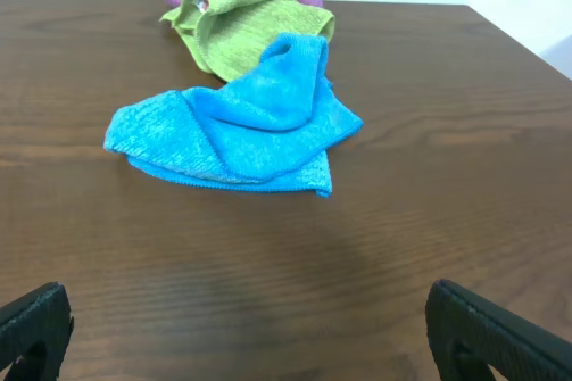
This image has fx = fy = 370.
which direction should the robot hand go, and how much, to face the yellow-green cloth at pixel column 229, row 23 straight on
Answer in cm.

left: 1.7 centimetres; up: 5.6 centimetres

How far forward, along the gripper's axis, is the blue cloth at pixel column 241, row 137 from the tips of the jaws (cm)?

about 22.3 centimetres

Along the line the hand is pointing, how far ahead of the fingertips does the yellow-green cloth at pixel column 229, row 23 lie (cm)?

about 35.6 centimetres

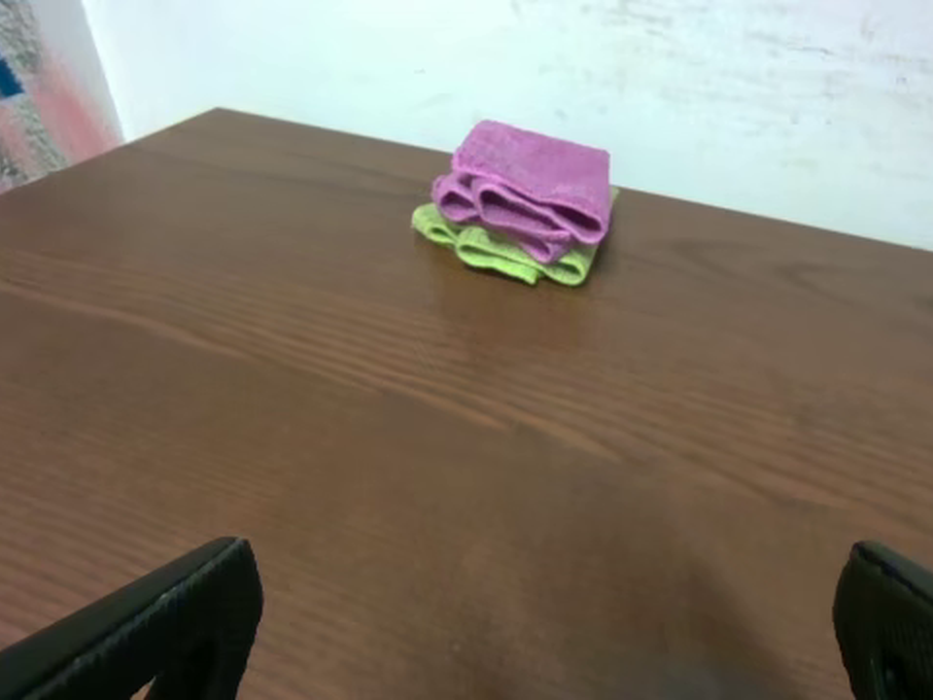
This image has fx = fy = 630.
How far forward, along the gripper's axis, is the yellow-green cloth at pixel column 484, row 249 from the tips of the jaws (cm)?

about 35.6 centimetres

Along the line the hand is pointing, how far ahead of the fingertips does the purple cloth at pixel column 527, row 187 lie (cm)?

about 35.7 centimetres

